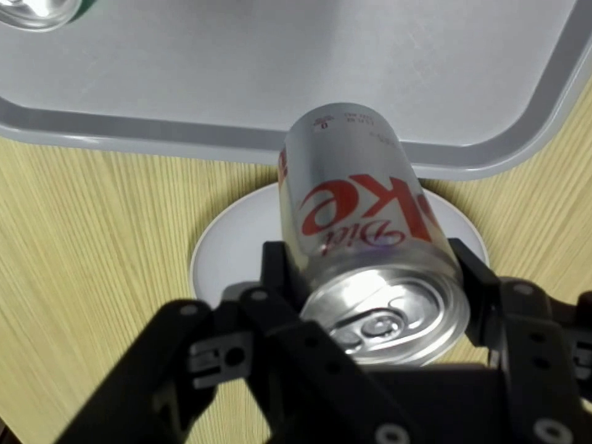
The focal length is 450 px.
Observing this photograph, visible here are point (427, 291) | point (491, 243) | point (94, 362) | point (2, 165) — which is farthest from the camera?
point (94, 362)

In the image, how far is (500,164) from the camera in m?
0.318

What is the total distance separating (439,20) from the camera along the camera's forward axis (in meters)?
0.268

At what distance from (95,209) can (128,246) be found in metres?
0.047

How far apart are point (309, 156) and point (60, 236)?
318 mm

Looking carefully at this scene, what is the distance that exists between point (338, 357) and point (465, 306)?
64 mm

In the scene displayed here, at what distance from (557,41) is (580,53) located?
1.6cm

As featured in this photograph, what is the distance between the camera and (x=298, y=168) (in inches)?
6.84

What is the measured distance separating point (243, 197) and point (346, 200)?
20.8 cm

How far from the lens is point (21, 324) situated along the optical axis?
0.492 meters

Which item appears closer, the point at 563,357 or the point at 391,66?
the point at 563,357

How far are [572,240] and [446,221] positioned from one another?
0.113 meters

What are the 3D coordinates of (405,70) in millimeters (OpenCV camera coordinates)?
(70, -97, 290)

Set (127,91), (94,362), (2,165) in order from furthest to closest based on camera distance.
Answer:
(94,362) > (2,165) > (127,91)

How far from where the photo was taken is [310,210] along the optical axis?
151mm

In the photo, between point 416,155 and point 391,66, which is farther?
point 416,155

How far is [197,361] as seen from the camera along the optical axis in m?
0.107

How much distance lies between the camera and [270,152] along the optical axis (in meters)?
0.317

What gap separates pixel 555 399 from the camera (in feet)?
0.255

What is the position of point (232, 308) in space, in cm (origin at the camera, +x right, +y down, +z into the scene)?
(-1.7, 2.3, 11.9)

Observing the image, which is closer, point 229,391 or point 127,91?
point 127,91

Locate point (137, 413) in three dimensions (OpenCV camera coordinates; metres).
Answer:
(-0.029, 0.035, 0.081)

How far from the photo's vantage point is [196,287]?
417 millimetres
